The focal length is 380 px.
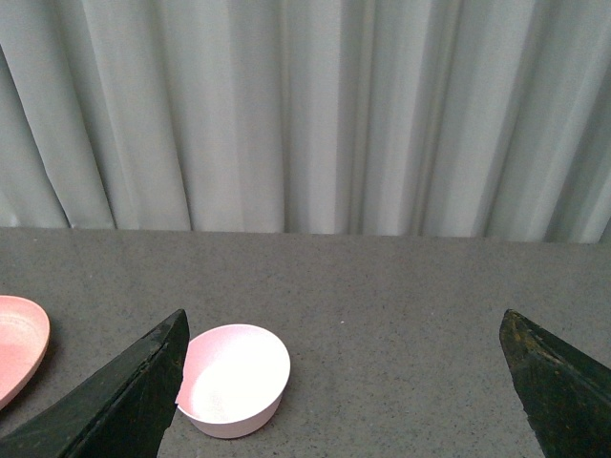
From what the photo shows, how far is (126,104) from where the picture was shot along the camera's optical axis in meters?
0.58

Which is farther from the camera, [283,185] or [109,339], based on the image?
[283,185]

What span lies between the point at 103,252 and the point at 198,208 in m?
0.18

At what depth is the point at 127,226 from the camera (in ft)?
2.39

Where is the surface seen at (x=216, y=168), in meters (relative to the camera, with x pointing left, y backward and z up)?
(0.154, -0.651, 0.112)

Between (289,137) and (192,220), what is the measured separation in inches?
9.64

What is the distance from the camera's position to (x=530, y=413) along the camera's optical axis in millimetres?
88

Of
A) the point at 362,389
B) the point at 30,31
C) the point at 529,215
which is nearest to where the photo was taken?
the point at 362,389

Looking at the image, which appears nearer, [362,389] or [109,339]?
[362,389]

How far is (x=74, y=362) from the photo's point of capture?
448 mm

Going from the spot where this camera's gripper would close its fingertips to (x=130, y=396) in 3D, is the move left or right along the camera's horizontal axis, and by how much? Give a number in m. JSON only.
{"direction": "left", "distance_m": 0.041}

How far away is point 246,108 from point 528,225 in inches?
21.34

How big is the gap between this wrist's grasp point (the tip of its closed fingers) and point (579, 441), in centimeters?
5.6

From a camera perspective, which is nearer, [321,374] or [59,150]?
[321,374]

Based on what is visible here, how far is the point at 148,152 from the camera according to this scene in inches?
24.58

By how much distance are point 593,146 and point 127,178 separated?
2.584ft

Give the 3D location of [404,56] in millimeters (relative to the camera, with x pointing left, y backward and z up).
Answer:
(-147, -566, 265)

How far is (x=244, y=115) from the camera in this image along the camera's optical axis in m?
0.59

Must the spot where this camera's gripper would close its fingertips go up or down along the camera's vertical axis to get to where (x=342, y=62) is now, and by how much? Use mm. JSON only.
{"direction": "up", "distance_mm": 275}

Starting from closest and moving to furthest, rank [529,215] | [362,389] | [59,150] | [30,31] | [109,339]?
[362,389]
[109,339]
[30,31]
[59,150]
[529,215]

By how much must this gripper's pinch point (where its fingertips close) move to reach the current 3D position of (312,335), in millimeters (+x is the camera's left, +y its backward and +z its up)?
(-1, -389, -109)

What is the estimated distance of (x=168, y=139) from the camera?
0.62 m

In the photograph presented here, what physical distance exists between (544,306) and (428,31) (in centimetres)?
42.6

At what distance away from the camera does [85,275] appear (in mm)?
598

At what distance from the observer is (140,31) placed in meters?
0.53

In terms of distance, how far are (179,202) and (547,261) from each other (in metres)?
0.65

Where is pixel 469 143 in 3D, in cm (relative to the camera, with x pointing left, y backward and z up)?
(-27.4, -63.4, 15.1)
